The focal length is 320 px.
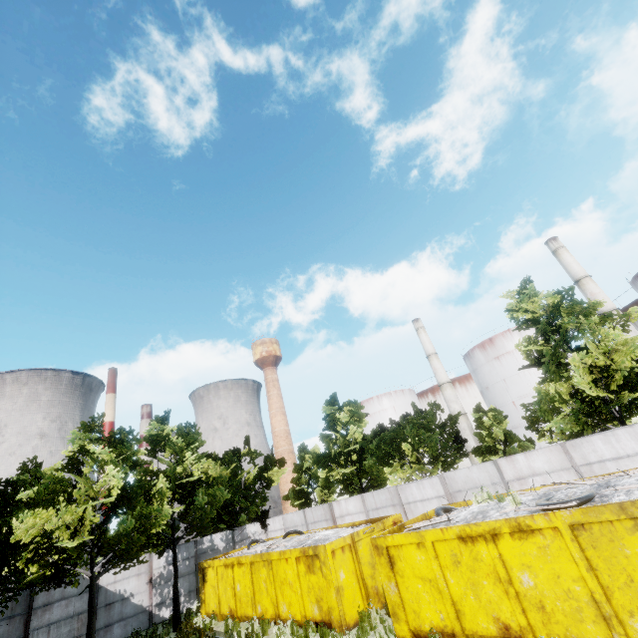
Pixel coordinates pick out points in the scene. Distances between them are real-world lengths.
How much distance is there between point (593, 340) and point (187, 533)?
80.5 feet

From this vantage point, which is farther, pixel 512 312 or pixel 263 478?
pixel 263 478

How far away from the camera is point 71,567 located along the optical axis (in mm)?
13227

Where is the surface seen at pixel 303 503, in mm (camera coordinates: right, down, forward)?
(-1390, 16630, 28688)

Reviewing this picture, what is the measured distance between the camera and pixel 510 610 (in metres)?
7.66

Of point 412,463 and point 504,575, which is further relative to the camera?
point 412,463

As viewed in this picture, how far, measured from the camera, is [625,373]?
1214 cm

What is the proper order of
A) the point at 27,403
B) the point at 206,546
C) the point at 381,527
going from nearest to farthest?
1. the point at 381,527
2. the point at 206,546
3. the point at 27,403

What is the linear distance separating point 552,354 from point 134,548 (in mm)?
20920

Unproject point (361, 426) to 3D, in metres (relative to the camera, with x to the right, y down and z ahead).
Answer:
(3.29, 8.31, 24.75)

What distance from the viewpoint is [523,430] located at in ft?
129

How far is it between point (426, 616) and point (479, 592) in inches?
78.7

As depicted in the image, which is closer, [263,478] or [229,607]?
[229,607]

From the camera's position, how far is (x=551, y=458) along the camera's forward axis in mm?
13344

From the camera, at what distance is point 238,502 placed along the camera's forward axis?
2588 cm

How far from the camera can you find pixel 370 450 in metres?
23.3

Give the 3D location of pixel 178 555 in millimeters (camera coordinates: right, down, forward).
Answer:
(-9502, 16061, 21641)

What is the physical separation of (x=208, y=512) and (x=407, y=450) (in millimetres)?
13034

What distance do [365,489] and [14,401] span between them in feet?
270

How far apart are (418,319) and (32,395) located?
82.9 m

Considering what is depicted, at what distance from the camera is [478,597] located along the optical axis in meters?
8.19

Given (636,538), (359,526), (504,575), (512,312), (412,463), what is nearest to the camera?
(636,538)

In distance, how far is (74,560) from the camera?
13.1m
